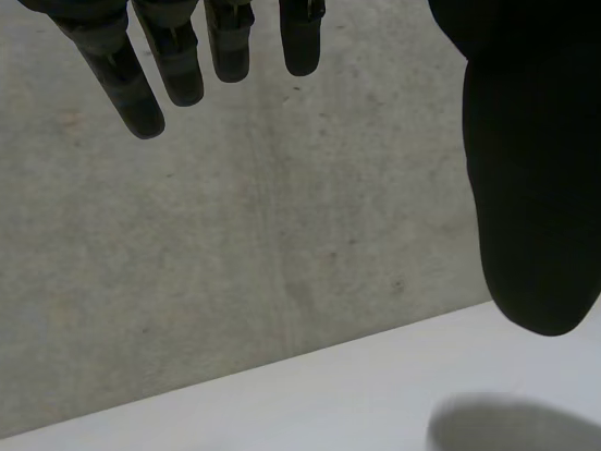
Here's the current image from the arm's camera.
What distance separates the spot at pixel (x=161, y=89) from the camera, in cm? Roughly 61cm.
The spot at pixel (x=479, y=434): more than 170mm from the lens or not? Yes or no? Yes.
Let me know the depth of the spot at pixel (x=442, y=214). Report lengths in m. Depth: 0.77m.
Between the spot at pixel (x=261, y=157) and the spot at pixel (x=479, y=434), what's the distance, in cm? Roughly 47cm.
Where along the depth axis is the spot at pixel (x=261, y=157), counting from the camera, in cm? About 67cm.
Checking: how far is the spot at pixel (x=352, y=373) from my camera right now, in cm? About 61cm from the camera.
